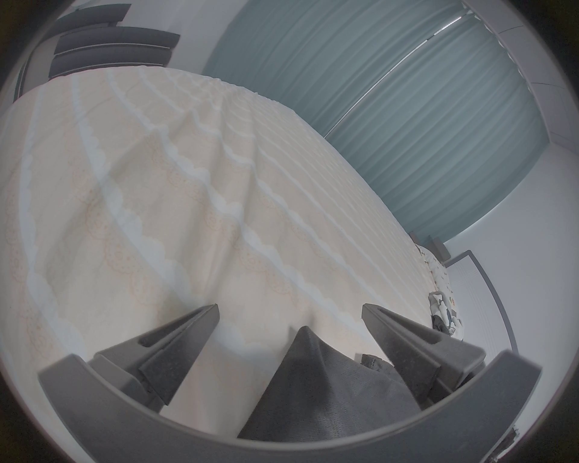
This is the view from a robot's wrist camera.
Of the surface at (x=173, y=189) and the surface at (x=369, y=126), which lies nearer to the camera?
The surface at (x=173, y=189).
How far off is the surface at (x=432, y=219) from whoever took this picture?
50.3 inches.
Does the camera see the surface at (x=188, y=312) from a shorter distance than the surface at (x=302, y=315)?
Yep.
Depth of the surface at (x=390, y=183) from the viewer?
49.9 inches.
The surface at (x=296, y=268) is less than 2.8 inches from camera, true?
Nope.
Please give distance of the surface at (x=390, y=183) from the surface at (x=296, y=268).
60.4 inches.
